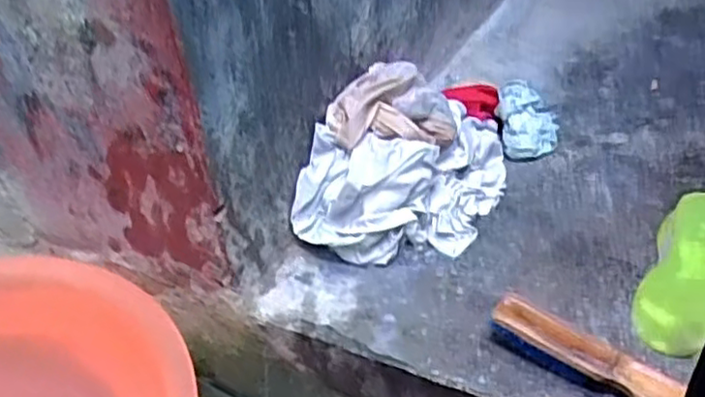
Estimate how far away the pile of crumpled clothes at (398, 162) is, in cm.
81.8
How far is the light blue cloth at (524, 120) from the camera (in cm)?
94.4
